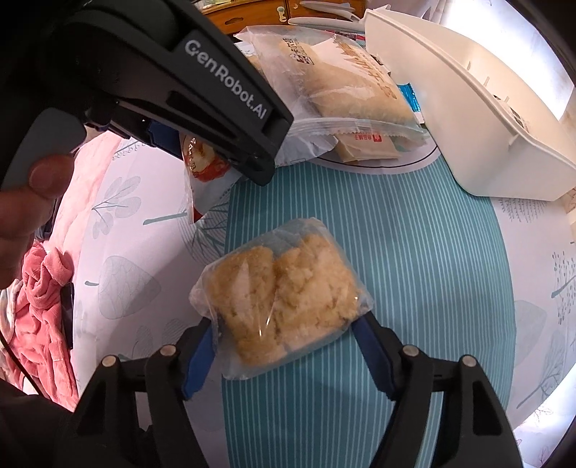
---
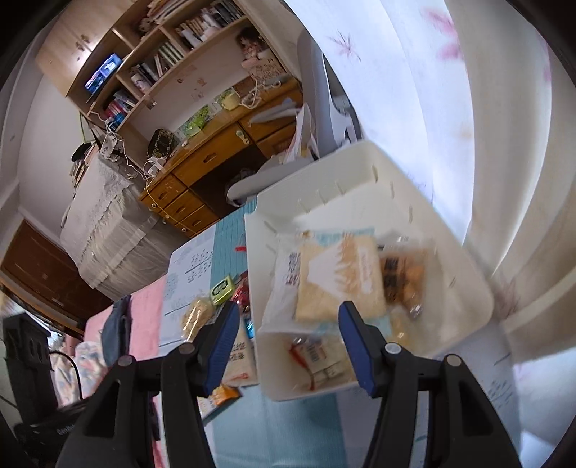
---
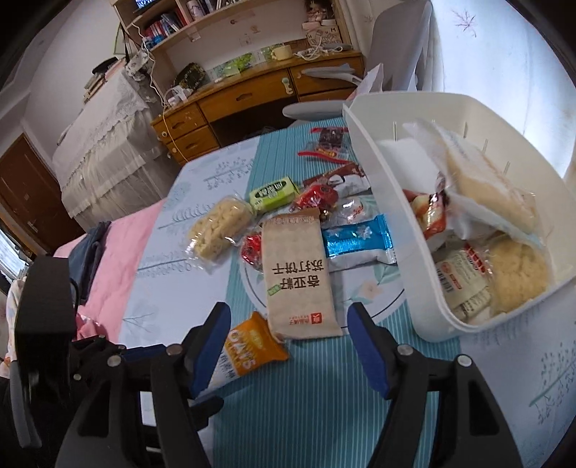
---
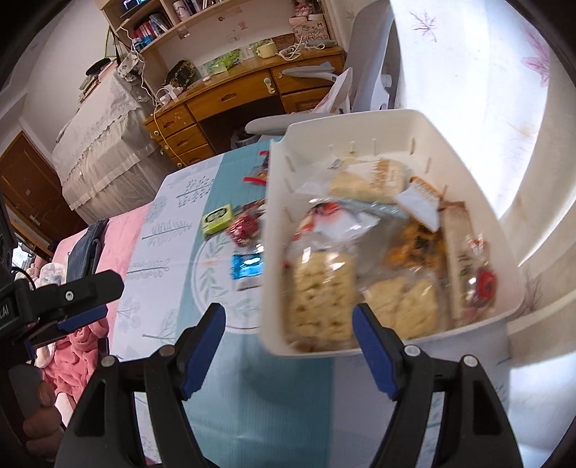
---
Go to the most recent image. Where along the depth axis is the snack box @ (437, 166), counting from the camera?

Approx. 25.6 cm.

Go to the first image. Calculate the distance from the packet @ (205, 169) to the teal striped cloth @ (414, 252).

Approx. 14.4 cm.

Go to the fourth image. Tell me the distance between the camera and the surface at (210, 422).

Approx. 20.8 cm.

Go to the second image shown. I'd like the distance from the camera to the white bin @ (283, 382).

Approx. 22.6 cm.

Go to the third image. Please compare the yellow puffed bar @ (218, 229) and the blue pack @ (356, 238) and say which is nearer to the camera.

The blue pack.

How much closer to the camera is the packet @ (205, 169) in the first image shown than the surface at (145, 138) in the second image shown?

122.9 cm.

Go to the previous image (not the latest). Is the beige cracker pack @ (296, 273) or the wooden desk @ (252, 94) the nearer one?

The beige cracker pack.

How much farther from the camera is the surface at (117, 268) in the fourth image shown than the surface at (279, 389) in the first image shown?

51.8 cm.

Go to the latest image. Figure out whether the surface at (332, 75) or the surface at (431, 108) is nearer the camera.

The surface at (431, 108).

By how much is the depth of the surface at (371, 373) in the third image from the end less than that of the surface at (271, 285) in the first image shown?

4.1 cm.

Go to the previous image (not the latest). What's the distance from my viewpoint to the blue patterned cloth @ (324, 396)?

Approx. 15.4 cm.

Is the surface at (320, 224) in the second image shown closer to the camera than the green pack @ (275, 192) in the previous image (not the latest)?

No.

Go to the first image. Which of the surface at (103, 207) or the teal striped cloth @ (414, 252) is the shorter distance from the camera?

The teal striped cloth @ (414, 252).

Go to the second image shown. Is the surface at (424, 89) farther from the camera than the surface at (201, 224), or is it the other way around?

The surface at (201, 224).

